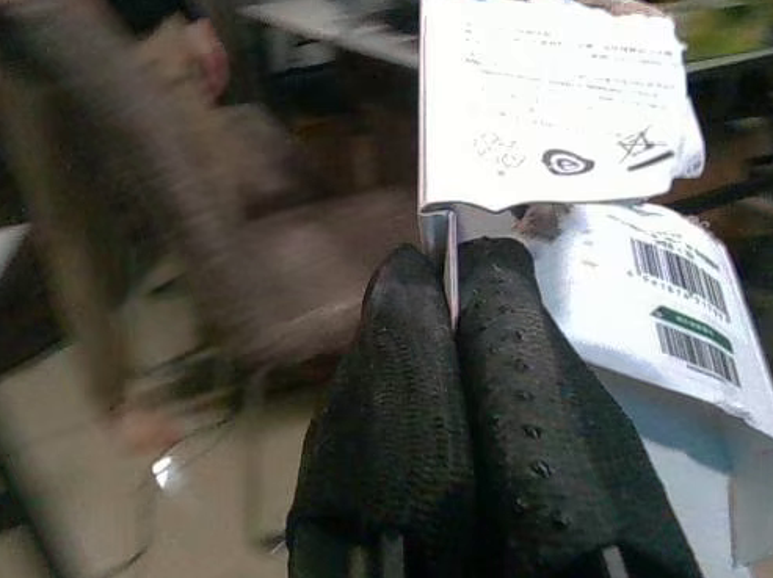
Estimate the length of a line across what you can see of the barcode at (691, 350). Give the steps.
True span: about 1.7 cm
Opposite edges: (659, 336), (736, 370)
Span in pixels = sqrt((736 - 659)^2 + (370 - 336)^2) = 84 px
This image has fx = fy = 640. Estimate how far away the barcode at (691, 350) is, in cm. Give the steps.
Distance from the camera = focal length * true span / span in pixels = 640 * 1.7 / 84 = 13.0 cm
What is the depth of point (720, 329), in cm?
13.1
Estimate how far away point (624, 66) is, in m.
0.130
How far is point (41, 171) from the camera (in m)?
0.976
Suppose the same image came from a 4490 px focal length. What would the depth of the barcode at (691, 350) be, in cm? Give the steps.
Distance from the camera = focal length * true span / span in pixels = 4490 * 1.7 / 84 = 90.9 cm
